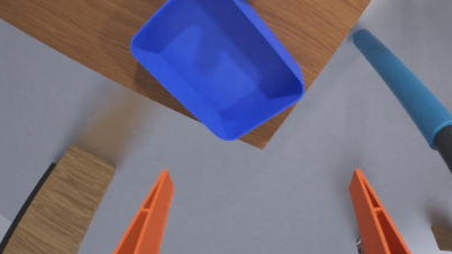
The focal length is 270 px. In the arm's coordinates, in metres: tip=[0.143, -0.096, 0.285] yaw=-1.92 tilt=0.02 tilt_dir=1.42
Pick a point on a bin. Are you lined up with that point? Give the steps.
Bin: at (218, 57)
Going straight down, the gripper lands at: (265, 17)
Gap right in the image ≈ -0.077 m
Gap up in the image ≈ -0.067 m
Image right, in the arm's axes = (cos(yaw), sin(yaw)) = (cos(-1.92), sin(-1.92)) = (-0.342, -0.940)
Image up, in the arm's axes = (-sin(yaw), cos(yaw)) = (0.940, -0.342)
Move = gap right × image right + gap up × image up = -0.077 × (-0.342, -0.940) + (-0.067) × (0.940, -0.342) = (-0.037, 0.095) m
New position = tip + move = (0.143, -0.096) + (-0.037, 0.095) = (0.106, -0.001) m
Distance to move = √((-0.037)² + 0.095²) = 0.102 m
Lined up (within 0.02 m)? 0.102 ≥ 0.02, so no
